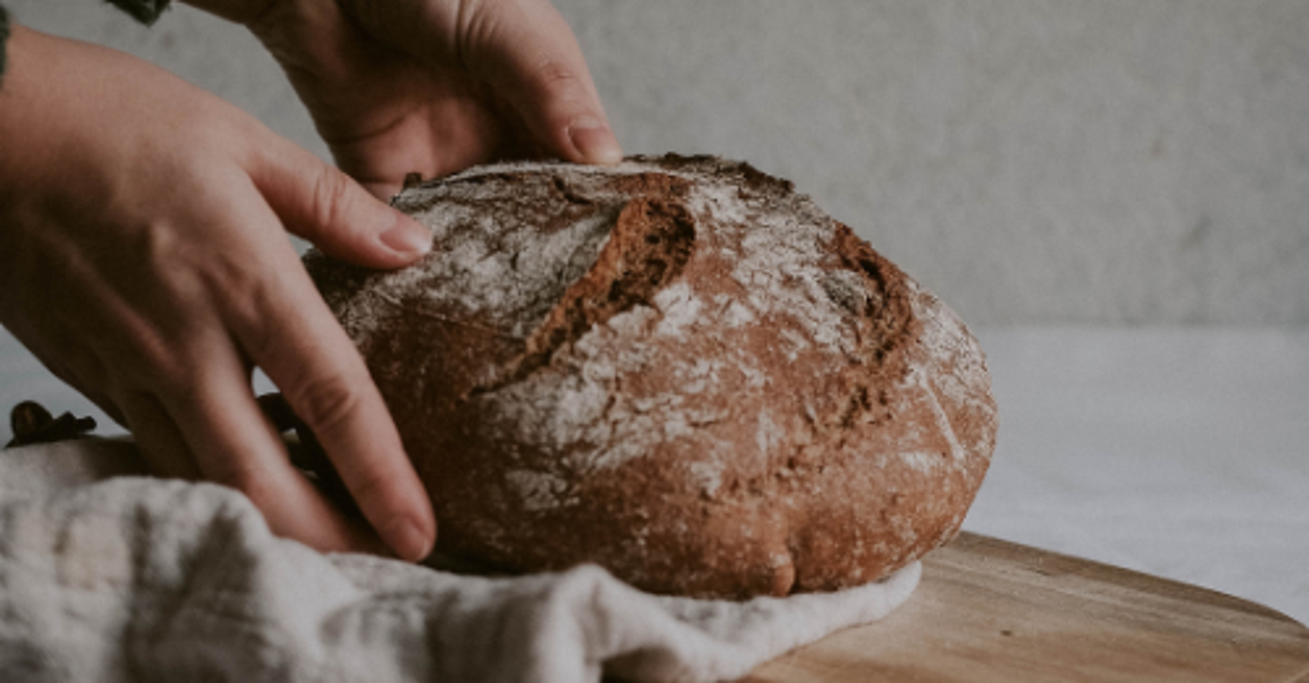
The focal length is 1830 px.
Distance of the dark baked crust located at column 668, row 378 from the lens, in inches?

Its depth is about 20in.

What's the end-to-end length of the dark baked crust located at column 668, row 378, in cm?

20cm end to end.

